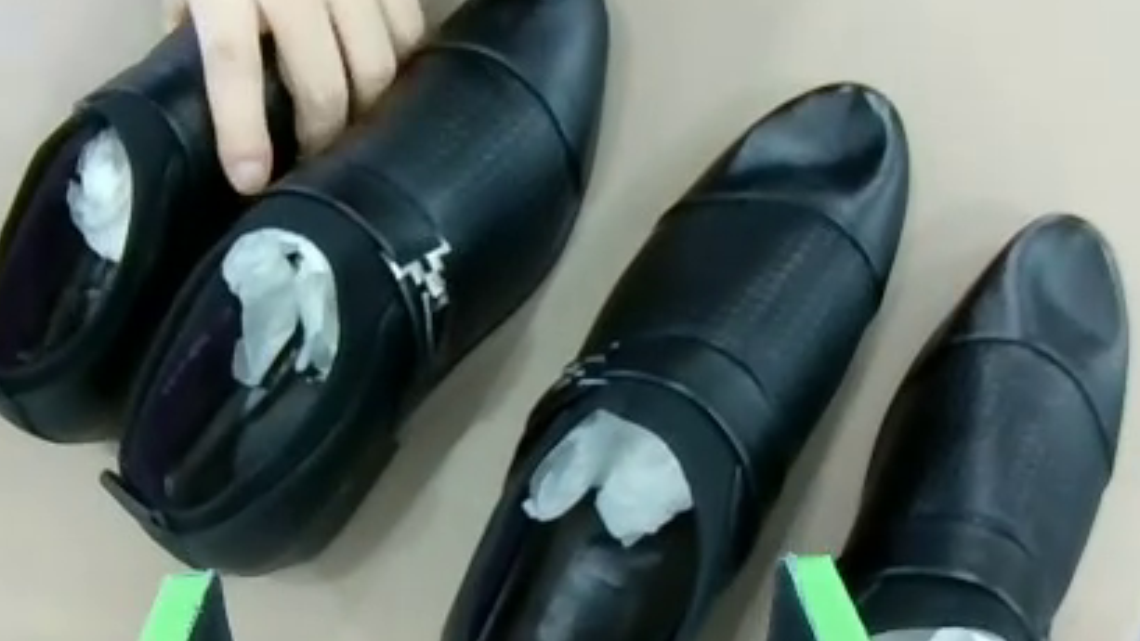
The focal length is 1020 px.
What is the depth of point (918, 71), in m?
0.38
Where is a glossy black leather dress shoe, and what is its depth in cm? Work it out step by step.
Location: (723, 341)
Opposite edges: (568, 370), (781, 485)
Size in the image = √((781 − 568)² + (485 − 370)²) = 242 px
Actual size ≈ 7.3 cm
Depth = focal length × actual size / size in the image = 1020 × 7.3 / 242 = 30.8 cm
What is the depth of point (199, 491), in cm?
30.5
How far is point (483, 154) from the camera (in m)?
0.35
